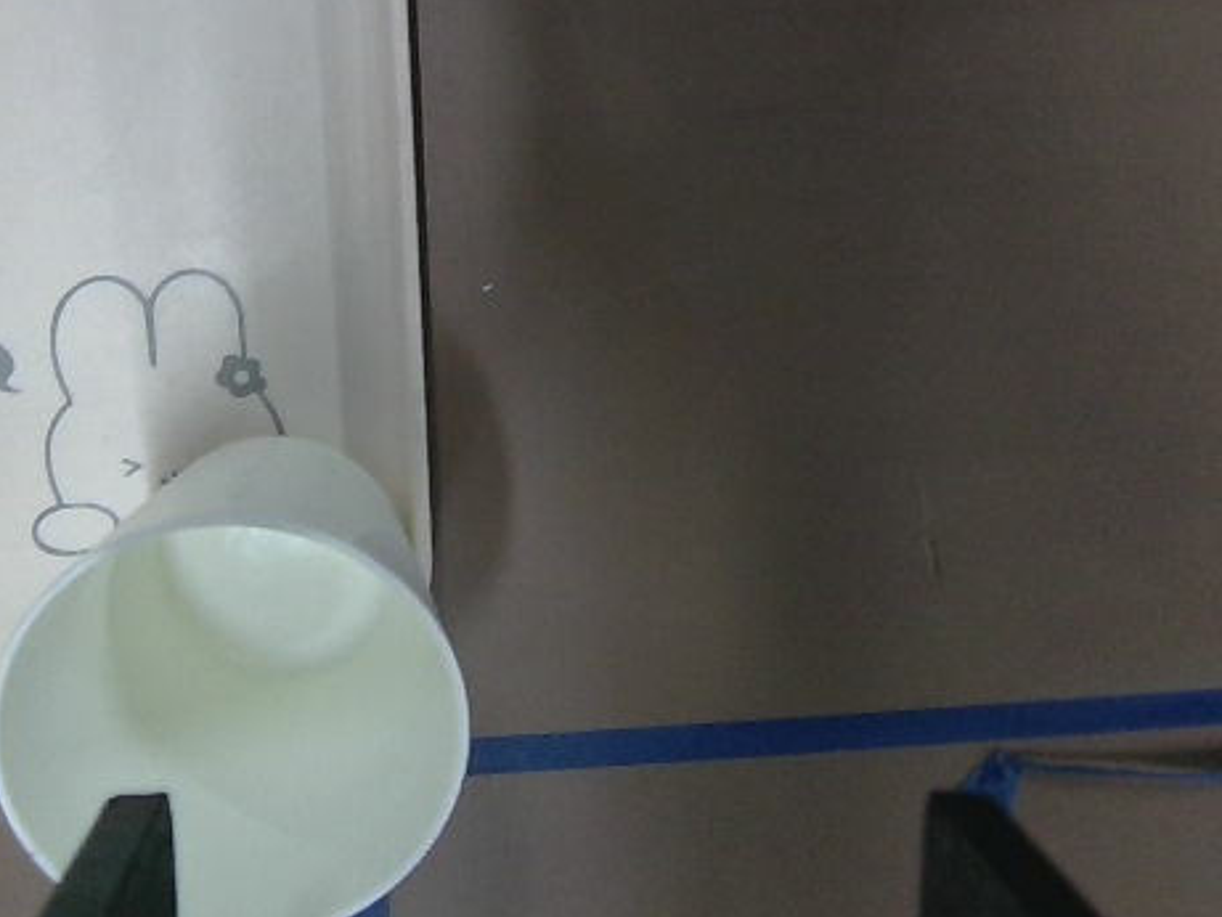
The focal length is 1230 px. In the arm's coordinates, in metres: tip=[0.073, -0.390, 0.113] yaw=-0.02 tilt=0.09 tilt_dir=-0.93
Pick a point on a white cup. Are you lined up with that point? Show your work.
White cup: pixel (242, 655)
Spot straight below the gripper: (490, 522)
Error right in the image ≈ -0.058 m
Error up in the image ≈ -0.030 m
Image right, in the arm's axes = (cos(yaw), sin(yaw)) = (cos(-0.02), sin(-0.02)) = (1.000, -0.020)
Image up, in the arm's axes = (-sin(yaw), cos(yaw)) = (0.020, 1.000)
Move = error right × image right + error up × image up = -0.058 × (1.000, -0.020) + (-0.030) × (0.020, 1.000) = (-0.059, -0.029) m
New position = tip + move = (0.073, -0.390) + (-0.059, -0.029) = (0.014, -0.419) m
Length of the move = √((-0.059)² + (-0.029)²) = 0.066 m
Lined up (within 0.02 m)? 0.066 ≥ 0.02, so no
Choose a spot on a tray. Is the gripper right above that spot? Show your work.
Tray: pixel (14, 165)
Spot straight below the gripper: (490, 522)
Error right in the image ≈ -0.100 m
Error up in the image ≈ 0.083 m
Image right, in the arm's axes = (cos(yaw), sin(yaw)) = (cos(-0.02), sin(-0.02)) = (1.000, -0.020)
Image up, in the arm's axes = (-sin(yaw), cos(yaw)) = (0.020, 1.000)
Move = error right × image right + error up × image up = -0.100 × (1.000, -0.020) + 0.083 × (0.020, 1.000) = (-0.098, 0.085) m
New position = tip + move = (0.073, -0.390) + (-0.098, 0.085) = (-0.025, -0.305) m
Length of the move = √((-0.098)² + 0.085²) = 0.130 m
Lined up (within 0.02 m)? 0.130 ≥ 0.02, so no
